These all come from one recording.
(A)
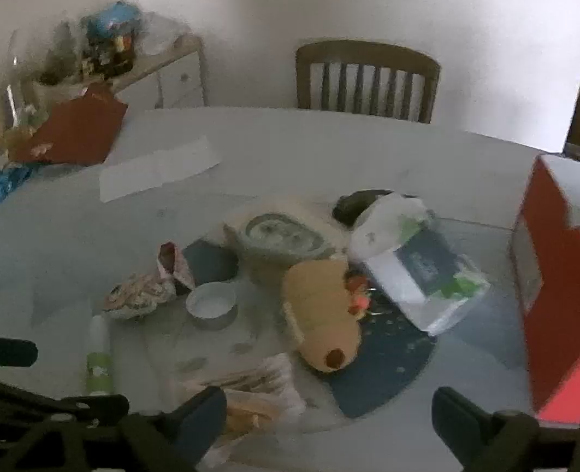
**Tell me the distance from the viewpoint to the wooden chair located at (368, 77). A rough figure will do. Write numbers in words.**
one hundred twenty-five centimetres

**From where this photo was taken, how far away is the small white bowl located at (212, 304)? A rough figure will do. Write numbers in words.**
thirty-one centimetres

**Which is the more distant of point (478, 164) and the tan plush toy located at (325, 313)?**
point (478, 164)

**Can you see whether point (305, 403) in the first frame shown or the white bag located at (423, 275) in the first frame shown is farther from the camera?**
the white bag located at (423, 275) in the first frame shown

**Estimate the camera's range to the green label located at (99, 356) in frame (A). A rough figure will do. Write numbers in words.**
twenty-eight centimetres

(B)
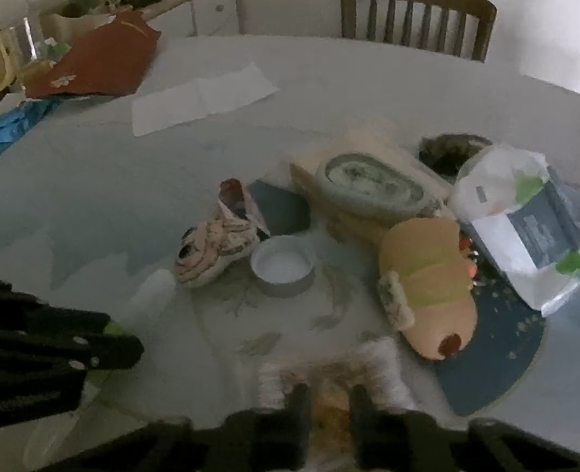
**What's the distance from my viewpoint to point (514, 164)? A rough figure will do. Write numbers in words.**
twenty-three centimetres

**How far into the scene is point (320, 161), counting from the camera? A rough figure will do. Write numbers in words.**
thirty-one centimetres

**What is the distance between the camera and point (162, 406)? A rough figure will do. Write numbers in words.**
twenty centimetres

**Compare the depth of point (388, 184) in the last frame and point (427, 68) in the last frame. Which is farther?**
point (427, 68) in the last frame

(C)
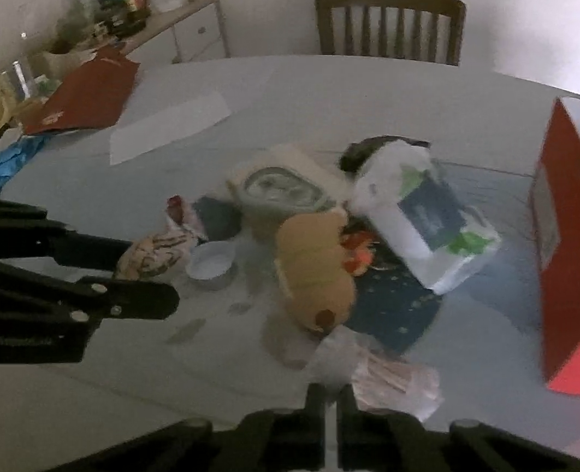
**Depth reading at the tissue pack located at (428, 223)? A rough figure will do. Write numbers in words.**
twenty-seven centimetres

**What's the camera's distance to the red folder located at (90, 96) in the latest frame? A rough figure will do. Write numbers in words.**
sixty centimetres

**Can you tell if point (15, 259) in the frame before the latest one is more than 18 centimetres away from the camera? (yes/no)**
yes

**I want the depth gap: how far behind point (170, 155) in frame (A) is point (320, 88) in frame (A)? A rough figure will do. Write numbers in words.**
seventy-three centimetres

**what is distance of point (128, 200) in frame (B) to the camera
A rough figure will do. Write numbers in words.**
thirty-four centimetres

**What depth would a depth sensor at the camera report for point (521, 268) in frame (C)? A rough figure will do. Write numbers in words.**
twenty-eight centimetres

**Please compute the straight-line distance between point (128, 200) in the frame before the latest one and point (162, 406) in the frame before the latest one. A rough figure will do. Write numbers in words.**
nineteen centimetres

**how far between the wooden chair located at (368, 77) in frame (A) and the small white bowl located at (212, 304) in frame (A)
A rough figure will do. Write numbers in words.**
one hundred thirteen centimetres

